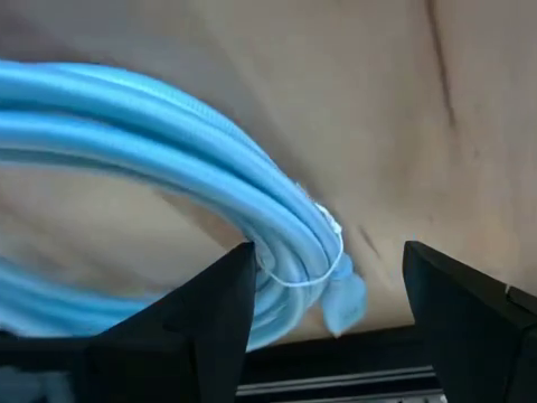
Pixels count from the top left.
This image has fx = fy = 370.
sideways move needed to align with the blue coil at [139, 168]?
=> left 4.9 cm
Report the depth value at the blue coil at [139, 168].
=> ~8.6 cm
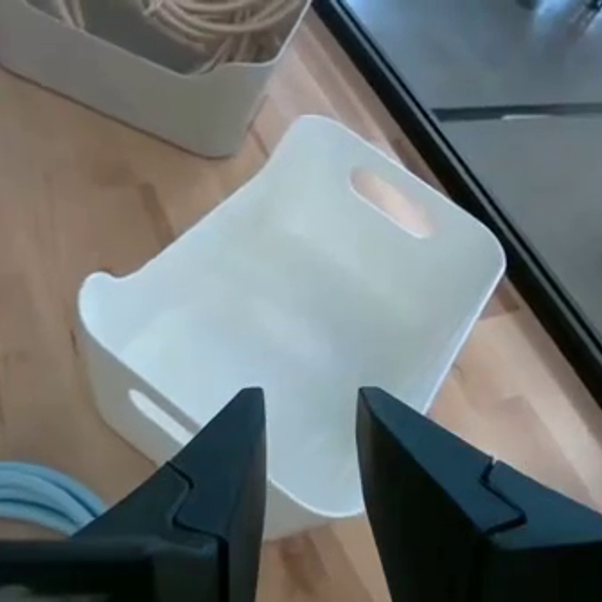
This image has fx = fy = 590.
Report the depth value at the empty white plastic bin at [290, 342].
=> ~33.2 cm
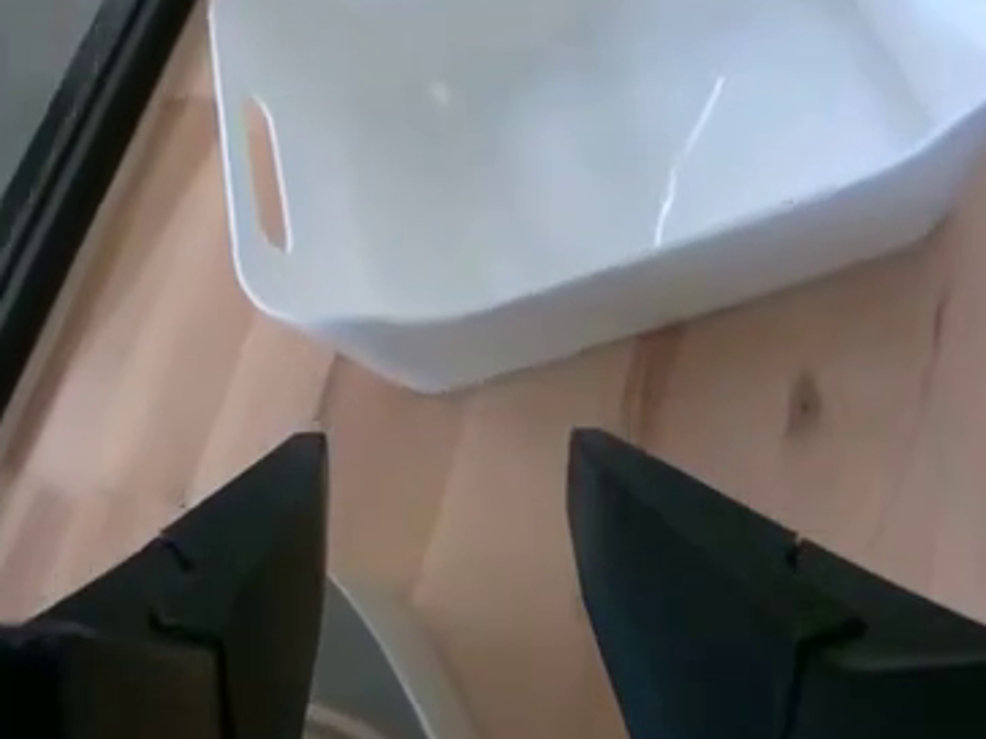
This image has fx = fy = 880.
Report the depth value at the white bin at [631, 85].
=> ~29.3 cm
